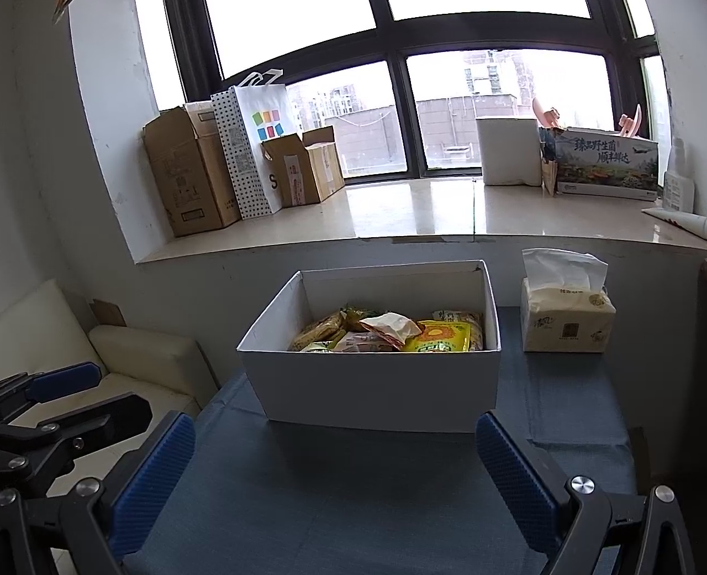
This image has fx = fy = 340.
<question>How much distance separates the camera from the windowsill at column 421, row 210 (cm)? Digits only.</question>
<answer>69.1</answer>
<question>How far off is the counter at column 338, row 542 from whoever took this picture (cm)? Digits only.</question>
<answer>25.4</answer>
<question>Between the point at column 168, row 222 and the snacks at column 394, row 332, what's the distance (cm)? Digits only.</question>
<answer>92.6</answer>
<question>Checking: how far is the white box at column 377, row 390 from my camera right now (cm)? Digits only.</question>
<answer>34.2</answer>
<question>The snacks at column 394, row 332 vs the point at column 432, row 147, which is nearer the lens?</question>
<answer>snacks at column 394, row 332</answer>
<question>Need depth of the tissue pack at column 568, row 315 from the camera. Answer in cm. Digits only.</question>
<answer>39.1</answer>
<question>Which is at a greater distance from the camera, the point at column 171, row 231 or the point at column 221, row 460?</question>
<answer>point at column 171, row 231</answer>
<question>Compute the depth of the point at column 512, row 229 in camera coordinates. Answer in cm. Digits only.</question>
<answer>52.4</answer>
